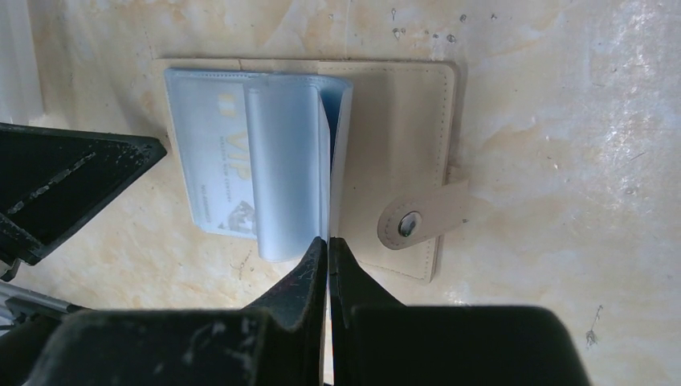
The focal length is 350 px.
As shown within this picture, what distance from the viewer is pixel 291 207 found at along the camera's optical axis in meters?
0.18

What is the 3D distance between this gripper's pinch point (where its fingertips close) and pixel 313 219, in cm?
3.9

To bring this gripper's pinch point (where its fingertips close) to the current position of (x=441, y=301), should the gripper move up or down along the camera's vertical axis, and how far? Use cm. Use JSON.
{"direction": "down", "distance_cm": 3.4}

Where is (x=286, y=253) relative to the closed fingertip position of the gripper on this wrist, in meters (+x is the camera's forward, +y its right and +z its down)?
(0.050, -0.027, 0.013)

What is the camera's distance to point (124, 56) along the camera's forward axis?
204 mm

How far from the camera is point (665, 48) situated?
0.347 ft

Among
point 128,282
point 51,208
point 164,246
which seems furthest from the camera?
point 128,282

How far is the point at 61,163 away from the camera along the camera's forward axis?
173 mm

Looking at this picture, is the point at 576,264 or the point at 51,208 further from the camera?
the point at 51,208

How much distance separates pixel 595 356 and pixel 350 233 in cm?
12.6

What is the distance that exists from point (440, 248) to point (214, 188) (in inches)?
5.21

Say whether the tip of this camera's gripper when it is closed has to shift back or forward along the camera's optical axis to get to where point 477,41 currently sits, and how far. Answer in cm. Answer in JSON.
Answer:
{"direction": "back", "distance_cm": 2.3}

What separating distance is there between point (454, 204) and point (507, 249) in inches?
1.24

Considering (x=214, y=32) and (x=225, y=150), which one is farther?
(x=225, y=150)

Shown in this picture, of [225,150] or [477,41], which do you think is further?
[225,150]

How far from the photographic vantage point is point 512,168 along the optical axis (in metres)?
0.14

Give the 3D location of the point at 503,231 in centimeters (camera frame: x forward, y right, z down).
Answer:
(15.1, 7.1, 1.6)

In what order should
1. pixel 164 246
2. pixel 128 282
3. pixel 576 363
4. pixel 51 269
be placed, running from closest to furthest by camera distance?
pixel 576 363
pixel 164 246
pixel 128 282
pixel 51 269

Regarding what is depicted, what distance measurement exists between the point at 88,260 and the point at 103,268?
2.0 centimetres

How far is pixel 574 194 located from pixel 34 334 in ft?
1.87

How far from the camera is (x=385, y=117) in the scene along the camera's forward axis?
0.15 metres

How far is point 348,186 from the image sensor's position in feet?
0.57

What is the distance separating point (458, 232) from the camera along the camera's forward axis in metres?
0.16

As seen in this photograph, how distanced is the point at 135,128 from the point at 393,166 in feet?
0.57

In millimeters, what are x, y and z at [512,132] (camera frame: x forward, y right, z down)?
(133, 66, -24)

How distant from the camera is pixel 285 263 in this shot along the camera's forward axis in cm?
21.8

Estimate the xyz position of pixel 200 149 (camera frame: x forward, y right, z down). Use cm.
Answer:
(19.8, -8.0, -2.6)
